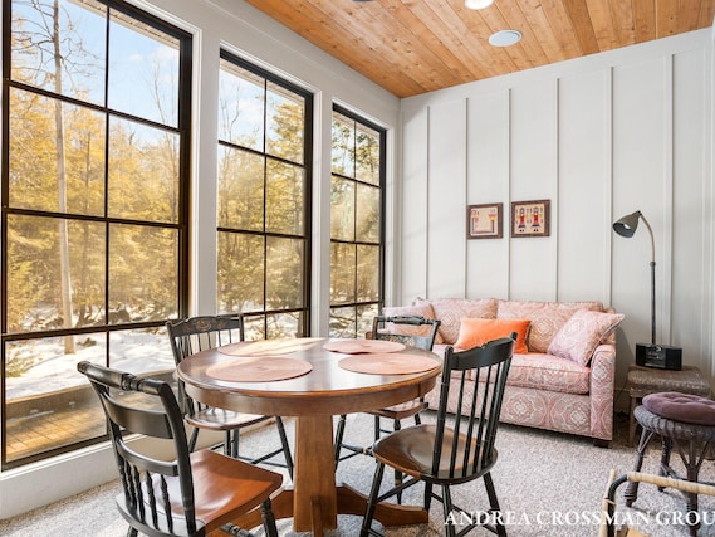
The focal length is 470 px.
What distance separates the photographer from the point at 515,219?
4.38 meters

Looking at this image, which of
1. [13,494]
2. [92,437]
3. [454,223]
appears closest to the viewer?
[13,494]

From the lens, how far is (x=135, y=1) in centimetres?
254

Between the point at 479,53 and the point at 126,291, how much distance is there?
10.8 feet

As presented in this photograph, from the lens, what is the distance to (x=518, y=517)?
7.21ft

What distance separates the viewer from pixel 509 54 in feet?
13.1

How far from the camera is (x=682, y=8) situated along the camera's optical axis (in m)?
3.29

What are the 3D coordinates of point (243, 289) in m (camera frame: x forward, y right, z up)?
(3.28, -0.80, -0.15)

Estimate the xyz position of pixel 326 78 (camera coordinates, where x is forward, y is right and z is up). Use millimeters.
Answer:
(3954, -267, 1595)

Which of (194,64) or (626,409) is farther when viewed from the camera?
(626,409)

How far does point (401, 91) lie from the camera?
4.82 meters

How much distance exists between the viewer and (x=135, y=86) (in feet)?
8.57

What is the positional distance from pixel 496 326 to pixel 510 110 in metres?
2.04

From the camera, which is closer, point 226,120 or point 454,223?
point 226,120

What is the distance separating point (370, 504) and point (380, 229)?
3411mm

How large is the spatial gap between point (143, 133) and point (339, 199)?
1.96m

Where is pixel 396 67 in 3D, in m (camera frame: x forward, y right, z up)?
(4.21, 0.34, 1.79)

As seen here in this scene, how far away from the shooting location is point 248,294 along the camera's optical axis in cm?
331

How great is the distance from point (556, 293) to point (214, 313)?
2916mm

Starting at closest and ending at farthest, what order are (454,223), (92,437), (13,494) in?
1. (13,494)
2. (92,437)
3. (454,223)

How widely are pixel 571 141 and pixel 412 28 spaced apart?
1719mm

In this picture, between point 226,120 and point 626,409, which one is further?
point 626,409

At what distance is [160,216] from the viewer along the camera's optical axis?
2.75 m
